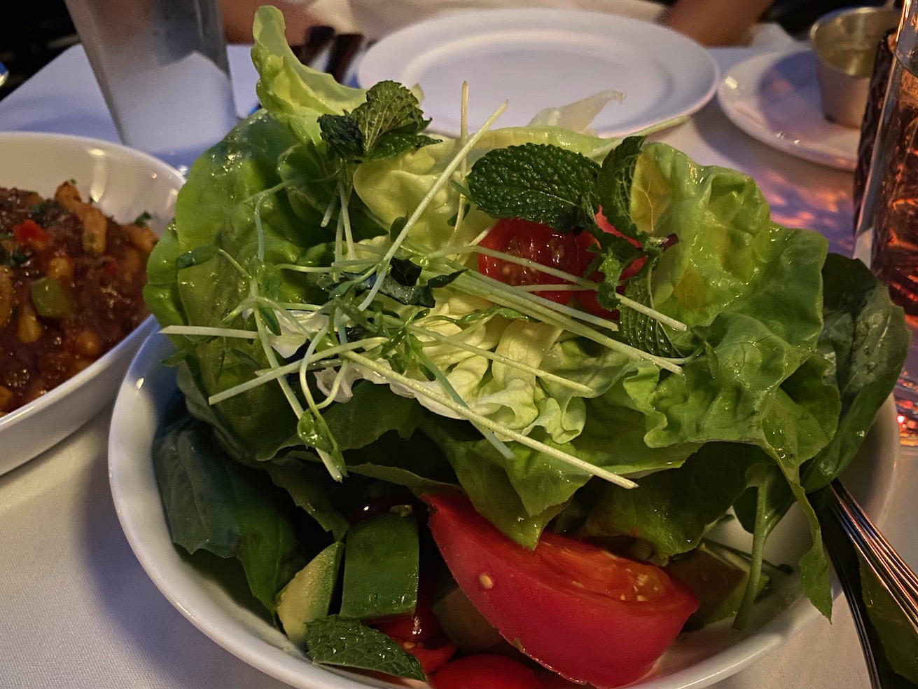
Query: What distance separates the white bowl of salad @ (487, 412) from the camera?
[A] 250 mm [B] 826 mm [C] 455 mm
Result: A
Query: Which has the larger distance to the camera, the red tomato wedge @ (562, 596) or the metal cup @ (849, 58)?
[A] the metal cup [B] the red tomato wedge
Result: A
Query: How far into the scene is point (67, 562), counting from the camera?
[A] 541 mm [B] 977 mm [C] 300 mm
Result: C
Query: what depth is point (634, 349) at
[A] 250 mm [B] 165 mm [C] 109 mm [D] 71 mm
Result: A
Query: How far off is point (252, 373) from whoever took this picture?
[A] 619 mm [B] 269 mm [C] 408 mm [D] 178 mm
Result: B
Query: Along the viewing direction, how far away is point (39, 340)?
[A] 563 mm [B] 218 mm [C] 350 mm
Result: C
